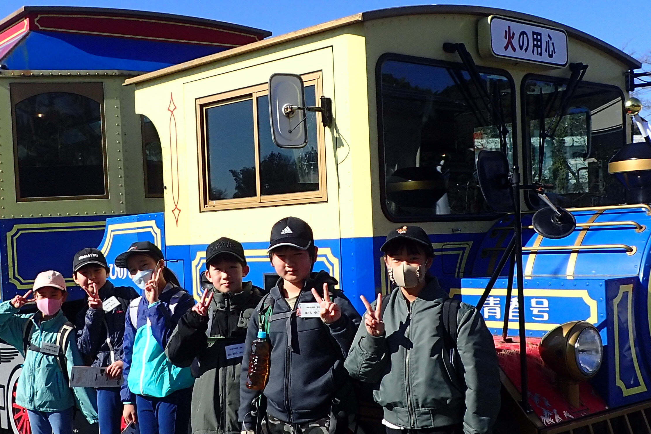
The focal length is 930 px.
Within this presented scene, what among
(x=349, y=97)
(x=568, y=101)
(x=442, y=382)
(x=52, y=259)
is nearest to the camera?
(x=442, y=382)

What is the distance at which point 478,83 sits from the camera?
533 cm

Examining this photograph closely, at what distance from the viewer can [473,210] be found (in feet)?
17.5

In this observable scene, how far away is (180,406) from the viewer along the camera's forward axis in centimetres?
489

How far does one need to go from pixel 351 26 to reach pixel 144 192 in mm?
3042

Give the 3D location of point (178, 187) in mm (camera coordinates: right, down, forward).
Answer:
(-950, -189, 5958)

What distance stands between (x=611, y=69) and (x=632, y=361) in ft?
7.78

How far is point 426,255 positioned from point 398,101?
120 centimetres

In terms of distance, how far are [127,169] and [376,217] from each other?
2.98 meters

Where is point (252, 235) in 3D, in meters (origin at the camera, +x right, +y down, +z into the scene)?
(-0.43, 0.11, 5.43)

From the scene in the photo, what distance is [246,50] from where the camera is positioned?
5.44m

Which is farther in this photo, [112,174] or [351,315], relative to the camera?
[112,174]

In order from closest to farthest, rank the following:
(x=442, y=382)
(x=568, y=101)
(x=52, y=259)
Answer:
(x=442, y=382)
(x=568, y=101)
(x=52, y=259)

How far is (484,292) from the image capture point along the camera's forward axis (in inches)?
178

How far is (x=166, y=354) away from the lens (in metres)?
4.70

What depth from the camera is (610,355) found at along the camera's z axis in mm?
4483

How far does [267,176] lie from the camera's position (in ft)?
17.6

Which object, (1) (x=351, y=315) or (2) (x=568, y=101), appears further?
(2) (x=568, y=101)

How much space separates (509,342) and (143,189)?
12.1 feet

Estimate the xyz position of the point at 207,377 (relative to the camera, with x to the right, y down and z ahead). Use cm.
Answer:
(-59, 81, 463)

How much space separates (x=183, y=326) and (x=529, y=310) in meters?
1.76

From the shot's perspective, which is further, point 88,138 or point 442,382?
point 88,138

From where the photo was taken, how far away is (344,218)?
4.89m
